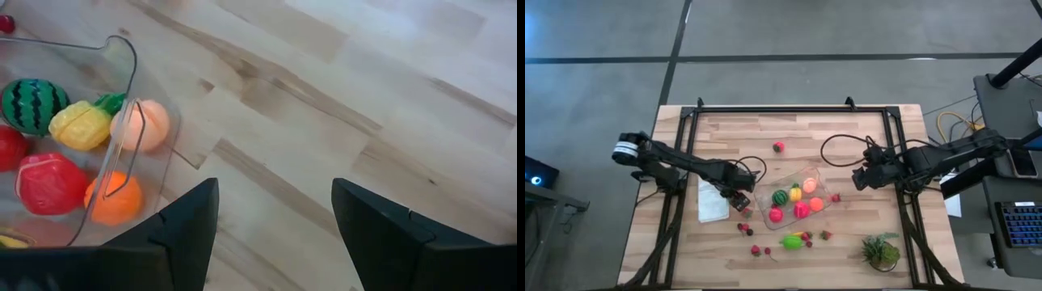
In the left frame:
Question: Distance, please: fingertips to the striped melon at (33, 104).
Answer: Close to 0.30 m.

